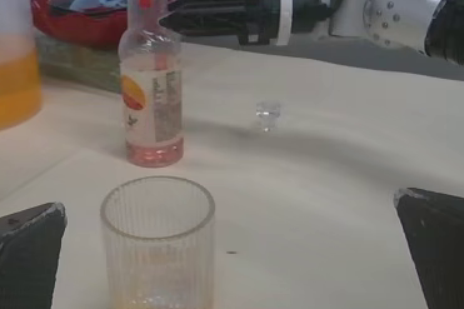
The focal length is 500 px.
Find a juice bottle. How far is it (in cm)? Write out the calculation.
Pixel: (149, 45)
Edge pixels: (122, 66), (179, 64)
Apparent size = √((179 − 122)² + (66 − 64)²) = 57 px
True size ≈ 5.5 cm
Distance from the camera = focal length × true size / apparent size = 500 × 5.5 / 57 = 48.2 cm
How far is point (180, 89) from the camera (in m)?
0.50
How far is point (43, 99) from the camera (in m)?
0.69
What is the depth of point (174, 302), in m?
0.29
